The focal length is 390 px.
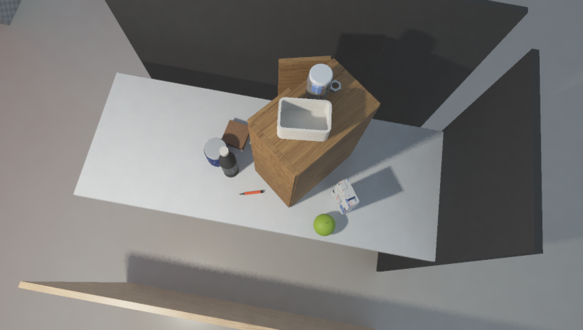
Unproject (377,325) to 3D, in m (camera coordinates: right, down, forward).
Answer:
(0.485, 0.901, 2.170)

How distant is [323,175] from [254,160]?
0.262 m

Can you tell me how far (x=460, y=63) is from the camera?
1426 millimetres

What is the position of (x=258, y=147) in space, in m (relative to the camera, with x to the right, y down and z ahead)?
(-0.101, -0.053, 1.170)

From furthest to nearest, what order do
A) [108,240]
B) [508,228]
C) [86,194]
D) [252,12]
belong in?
[108,240] → [86,194] → [252,12] → [508,228]

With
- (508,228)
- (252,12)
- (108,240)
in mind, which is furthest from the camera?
(108,240)

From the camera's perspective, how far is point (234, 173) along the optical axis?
146.5 cm

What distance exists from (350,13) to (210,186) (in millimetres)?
800

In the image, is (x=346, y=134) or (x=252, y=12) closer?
(x=346, y=134)

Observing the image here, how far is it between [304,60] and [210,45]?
625 millimetres

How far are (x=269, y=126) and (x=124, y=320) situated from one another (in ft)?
5.421

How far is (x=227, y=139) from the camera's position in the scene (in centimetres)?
150.8

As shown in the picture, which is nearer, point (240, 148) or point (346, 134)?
point (346, 134)

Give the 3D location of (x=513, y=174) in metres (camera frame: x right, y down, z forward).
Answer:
(0.590, 0.027, 1.028)

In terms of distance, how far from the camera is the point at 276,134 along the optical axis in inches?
42.32

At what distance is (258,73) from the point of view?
5.766 ft

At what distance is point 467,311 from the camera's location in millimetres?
2214

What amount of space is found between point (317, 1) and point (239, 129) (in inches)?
21.89

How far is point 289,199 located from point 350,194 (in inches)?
8.43

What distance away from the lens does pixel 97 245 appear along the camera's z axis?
223.2 cm

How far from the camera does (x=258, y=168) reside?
1429 millimetres

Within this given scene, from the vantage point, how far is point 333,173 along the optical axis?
1.519m

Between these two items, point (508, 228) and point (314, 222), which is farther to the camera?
point (314, 222)
